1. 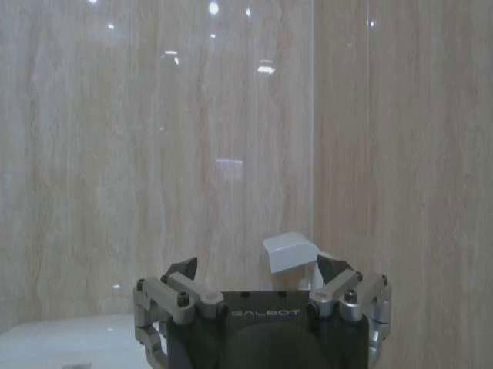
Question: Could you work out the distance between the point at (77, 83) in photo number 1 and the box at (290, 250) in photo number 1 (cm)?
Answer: 57.4 cm

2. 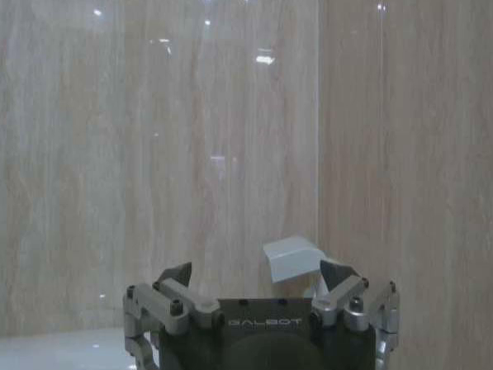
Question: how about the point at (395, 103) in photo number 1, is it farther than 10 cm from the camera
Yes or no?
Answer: yes

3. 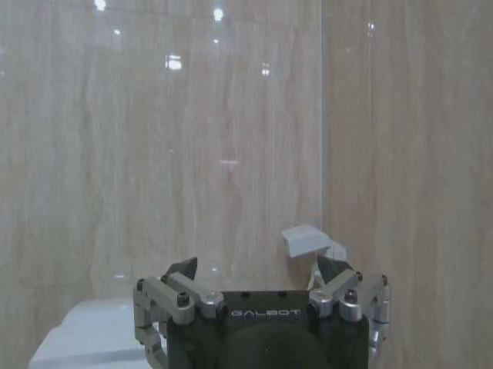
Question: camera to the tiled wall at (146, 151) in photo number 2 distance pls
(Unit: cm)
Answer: 58.0 cm

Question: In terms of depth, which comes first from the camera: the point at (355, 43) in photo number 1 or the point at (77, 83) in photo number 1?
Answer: the point at (355, 43) in photo number 1

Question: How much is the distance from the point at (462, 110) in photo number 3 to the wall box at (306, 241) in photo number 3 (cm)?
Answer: 34.5 cm

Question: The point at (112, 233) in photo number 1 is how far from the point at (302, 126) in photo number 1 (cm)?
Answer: 49.9 cm

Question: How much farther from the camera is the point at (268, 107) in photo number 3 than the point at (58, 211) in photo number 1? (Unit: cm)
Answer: 17.0 cm

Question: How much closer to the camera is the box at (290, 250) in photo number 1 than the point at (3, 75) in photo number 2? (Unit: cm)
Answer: 13.2 cm

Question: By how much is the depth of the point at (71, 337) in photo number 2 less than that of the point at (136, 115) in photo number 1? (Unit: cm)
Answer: 8.3 cm

